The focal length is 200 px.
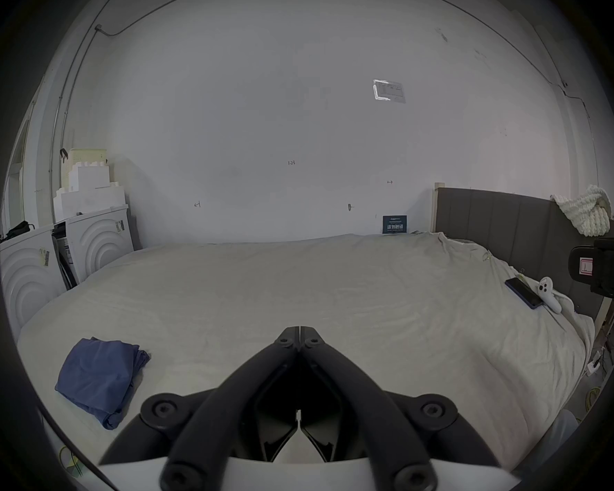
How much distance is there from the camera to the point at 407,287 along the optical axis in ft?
1.746

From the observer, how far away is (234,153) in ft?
3.476

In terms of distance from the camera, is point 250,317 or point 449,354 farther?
point 250,317

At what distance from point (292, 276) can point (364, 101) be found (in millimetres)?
1127

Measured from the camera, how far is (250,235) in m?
1.202

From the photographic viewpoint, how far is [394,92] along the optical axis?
0.947 m

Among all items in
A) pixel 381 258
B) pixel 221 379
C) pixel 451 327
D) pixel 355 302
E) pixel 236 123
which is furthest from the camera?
pixel 236 123

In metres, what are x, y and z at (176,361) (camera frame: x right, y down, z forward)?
(-0.251, 0.229, 0.282)

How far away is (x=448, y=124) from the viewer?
989mm

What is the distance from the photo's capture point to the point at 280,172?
1.101 meters

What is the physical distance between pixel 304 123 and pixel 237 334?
1.126 m

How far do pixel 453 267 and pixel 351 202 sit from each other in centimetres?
70.9

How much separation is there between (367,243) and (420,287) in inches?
19.02

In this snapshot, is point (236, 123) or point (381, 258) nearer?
point (381, 258)

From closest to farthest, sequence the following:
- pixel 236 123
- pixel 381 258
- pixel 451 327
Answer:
pixel 451 327
pixel 381 258
pixel 236 123

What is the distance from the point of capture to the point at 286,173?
1.104 metres

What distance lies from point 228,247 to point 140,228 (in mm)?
908

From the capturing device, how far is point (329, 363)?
0.240 ft

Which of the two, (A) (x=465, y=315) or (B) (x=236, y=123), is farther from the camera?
(B) (x=236, y=123)

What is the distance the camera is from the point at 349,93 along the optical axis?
0.958 meters

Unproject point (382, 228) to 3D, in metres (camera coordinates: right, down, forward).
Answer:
(0.482, -0.109, 1.200)

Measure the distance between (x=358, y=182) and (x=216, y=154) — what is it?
2.942 ft

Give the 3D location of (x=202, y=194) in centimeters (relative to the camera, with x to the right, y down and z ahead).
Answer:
(-67.4, -33.4, 112.4)
